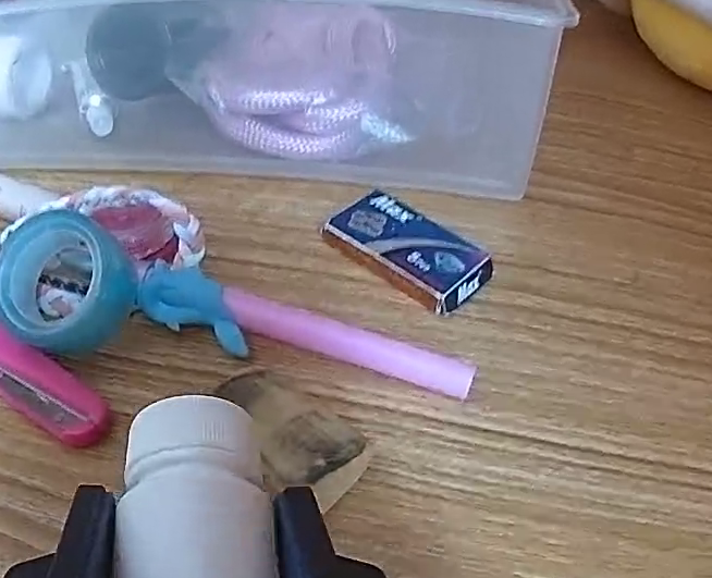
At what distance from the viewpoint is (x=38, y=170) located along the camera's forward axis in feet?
0.800

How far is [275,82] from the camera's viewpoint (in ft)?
0.698

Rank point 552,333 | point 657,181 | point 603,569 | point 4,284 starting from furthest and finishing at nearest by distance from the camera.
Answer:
point 657,181 → point 552,333 → point 4,284 → point 603,569

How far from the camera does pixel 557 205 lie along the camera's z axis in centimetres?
24.1

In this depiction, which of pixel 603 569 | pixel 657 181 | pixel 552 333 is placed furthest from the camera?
pixel 657 181

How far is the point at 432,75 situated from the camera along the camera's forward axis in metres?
0.207

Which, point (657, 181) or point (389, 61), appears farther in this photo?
point (657, 181)

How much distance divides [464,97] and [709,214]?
0.117 metres

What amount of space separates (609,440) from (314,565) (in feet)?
0.350

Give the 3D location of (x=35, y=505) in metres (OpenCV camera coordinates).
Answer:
(-0.075, 0.052, 0.142)

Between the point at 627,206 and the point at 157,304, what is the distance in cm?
17.7

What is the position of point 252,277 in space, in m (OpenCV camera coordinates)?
(-0.032, -0.004, 0.205)

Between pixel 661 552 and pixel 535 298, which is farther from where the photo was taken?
pixel 535 298

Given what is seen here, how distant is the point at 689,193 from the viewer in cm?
25.4

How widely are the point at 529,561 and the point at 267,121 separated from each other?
0.525 feet

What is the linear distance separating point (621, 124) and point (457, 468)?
0.669 ft

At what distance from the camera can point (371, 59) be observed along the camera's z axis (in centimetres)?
20.4

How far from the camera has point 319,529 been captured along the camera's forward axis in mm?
100

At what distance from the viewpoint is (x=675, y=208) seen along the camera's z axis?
245 mm

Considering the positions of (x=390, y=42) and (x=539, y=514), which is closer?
(x=539, y=514)

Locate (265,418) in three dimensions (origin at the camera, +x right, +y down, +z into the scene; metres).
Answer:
(-0.021, 0.030, 0.154)

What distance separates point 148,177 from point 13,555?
15.3 cm

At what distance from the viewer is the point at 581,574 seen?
0.139 m
